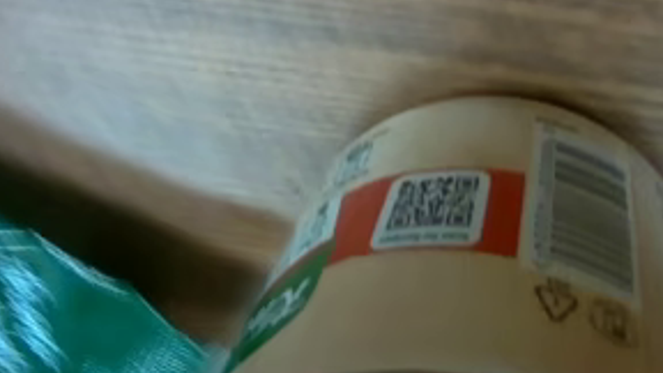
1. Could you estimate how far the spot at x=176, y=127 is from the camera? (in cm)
13.9
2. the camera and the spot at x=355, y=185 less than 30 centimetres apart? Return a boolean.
True
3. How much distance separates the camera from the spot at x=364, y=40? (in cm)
11.9
